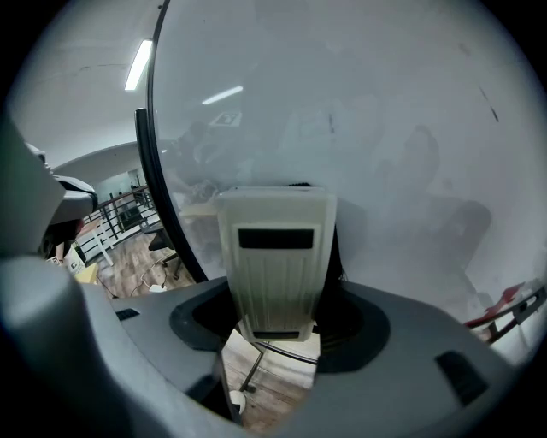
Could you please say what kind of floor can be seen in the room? A wood-look floor
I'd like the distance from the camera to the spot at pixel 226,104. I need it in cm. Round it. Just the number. 7
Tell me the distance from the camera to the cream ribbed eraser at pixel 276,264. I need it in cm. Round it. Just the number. 6
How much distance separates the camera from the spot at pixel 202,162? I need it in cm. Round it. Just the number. 10
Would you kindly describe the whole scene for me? A gripper is holding a pale, ribbed object with a dark slot in front of a large, glossy white board with a few dark marks on it. To the left, past the board's dark edge, there is a room with a wood-look floor, some furniture and a ceiling light.
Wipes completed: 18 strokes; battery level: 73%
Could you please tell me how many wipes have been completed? 18 strokes have been completed.
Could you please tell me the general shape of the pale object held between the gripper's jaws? Roughly rectangular, with rounded corners
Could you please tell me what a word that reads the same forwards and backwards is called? It is called a palindrome.
